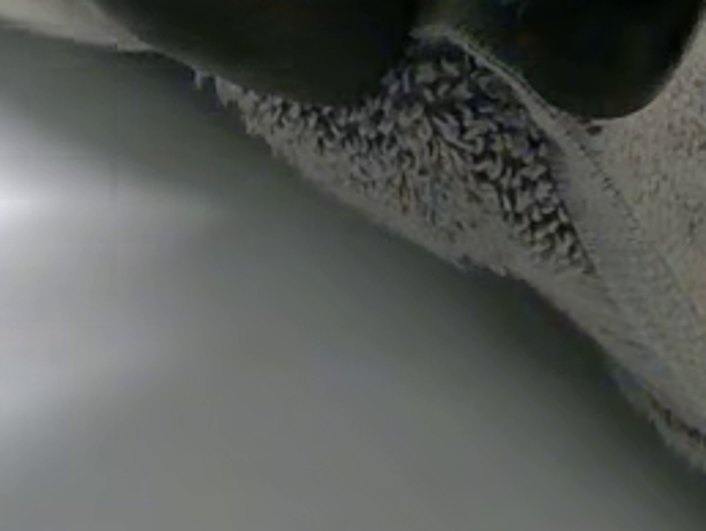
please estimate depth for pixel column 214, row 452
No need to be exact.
145 millimeters
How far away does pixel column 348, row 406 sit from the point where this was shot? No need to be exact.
159 millimeters
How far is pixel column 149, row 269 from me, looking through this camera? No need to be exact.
161 millimeters
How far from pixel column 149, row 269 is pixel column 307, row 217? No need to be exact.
29 millimeters
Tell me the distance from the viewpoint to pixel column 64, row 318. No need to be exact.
150 millimeters
